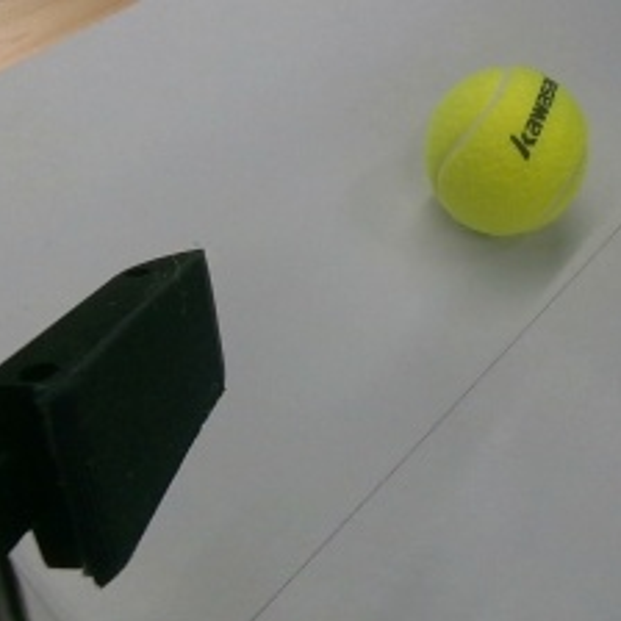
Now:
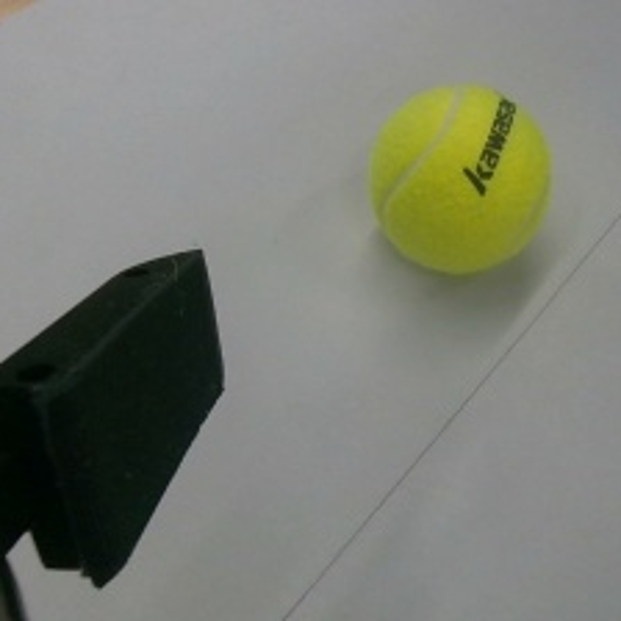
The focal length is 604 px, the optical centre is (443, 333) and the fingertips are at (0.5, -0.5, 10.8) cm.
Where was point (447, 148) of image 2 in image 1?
[496, 118]
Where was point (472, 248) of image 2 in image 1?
[516, 209]
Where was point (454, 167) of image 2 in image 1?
[502, 135]
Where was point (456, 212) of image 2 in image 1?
[502, 174]
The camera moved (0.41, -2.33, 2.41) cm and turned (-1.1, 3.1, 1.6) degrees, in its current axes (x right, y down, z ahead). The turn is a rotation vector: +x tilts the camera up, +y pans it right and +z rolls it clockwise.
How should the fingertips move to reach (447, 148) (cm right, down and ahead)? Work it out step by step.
Same point in image 1: (496, 118)
Lens distortion: small
With the camera's turn undone = (496, 118) rotated by (1.1, -3.1, -1.6) degrees = (457, 105)
Disparity in y = 105 - 148 = -43 px
Pixels from centre = 105 - 333 = -228 px
Depth = (focal length * move down - pixels from centre * move ahead) / disparity = (604 * (-2.33) - (-228) * 2.41) / (-43) = (-1407.32 - (-549.48)) / (-43) = -857.84 / (-43) = 19.9 cm
Right of the camera = (x - centre x) * depth / focal length = (447 - 443) * 19.9 / 604 = 0.1 cm
Down from the camera = (y - centre y) * depth / focal length = (148 - 333) * 19.9 / 604 = -6.1 cm
From the fingertips = (right, down, depth) - fingertips = (0.1, -6.1, 19.9) - (0.5, -0.5, 10.8) = (-0.4, -5.6, 9.1) cm
Between the fingers? no
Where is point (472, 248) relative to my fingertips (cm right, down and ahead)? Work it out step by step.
Same point in image 1: (516, 209)
Lens distortion: small
With the camera's turn undone = (516, 209) rotated by (1.1, -3.1, -1.6) degrees = (480, 196)
Disparity in y = 196 - 248 = -52 px
Pixels from centre = 196 - 333 = -137 px
Depth = (focal length * move down - pixels from centre * move ahead) / disparity = (604 * (-2.33) - (-137) * 2.41) / (-52) = (-1407.32 - (-330.17)) / (-52) = -1077.15 / (-52) = 20.7 cm
Right of the camera = (x - centre x) * depth / focal length = (472 - 443) * 20.7 / 604 = 1.0 cm
Down from the camera = (y - centre y) * depth / focal length = (248 - 333) * 20.7 / 604 = -2.9 cm
From the fingertips = (right, down, depth) - fingertips = (1.0, -2.9, 20.7) - (0.5, -0.5, 10.8) = (0.5, -2.4, 9.9) cm
Between the fingers? no
